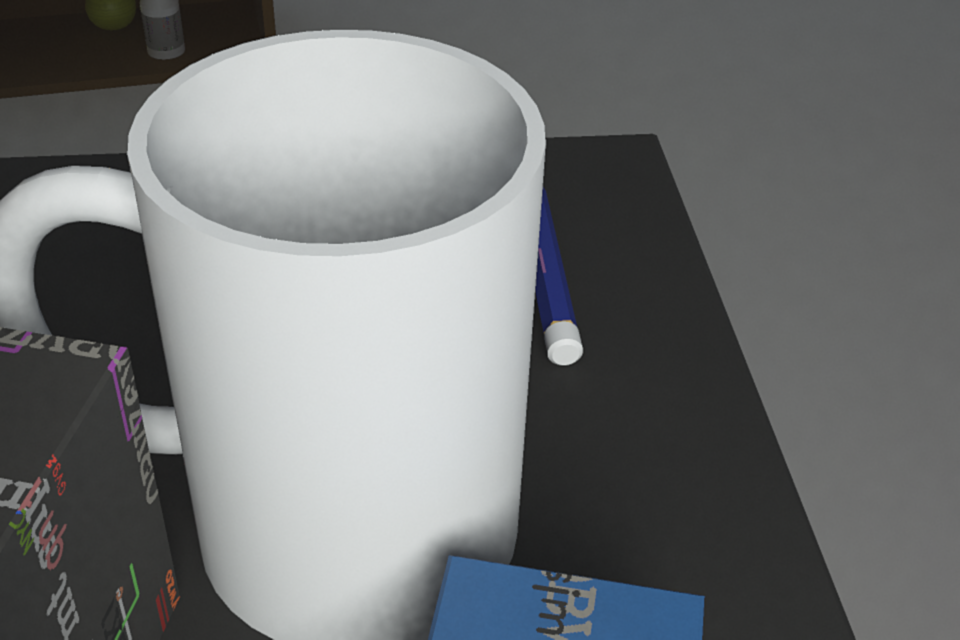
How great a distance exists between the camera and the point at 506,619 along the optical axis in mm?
213

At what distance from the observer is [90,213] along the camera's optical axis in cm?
22.2

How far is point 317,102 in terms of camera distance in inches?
9.60

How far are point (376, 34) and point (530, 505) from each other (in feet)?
0.360

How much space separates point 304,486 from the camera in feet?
0.720

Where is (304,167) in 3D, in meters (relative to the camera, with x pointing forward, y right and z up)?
(0.252, -0.035, 0.030)

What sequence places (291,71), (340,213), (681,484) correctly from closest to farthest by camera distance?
(291,71), (340,213), (681,484)

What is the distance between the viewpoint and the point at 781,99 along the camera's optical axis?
2.066 metres

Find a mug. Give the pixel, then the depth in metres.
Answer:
[328, 349], 0.198 metres

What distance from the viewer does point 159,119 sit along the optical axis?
0.709 feet

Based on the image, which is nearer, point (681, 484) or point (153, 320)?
point (681, 484)

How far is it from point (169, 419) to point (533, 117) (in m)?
0.101

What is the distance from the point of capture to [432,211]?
0.257 m

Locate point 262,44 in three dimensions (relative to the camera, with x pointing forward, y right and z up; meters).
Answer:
(0.233, -0.040, 0.051)

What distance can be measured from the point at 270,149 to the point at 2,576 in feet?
0.324

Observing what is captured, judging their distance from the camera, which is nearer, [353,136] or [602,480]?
[353,136]

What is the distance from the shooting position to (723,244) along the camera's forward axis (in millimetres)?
1765

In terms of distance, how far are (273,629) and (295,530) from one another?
34 millimetres
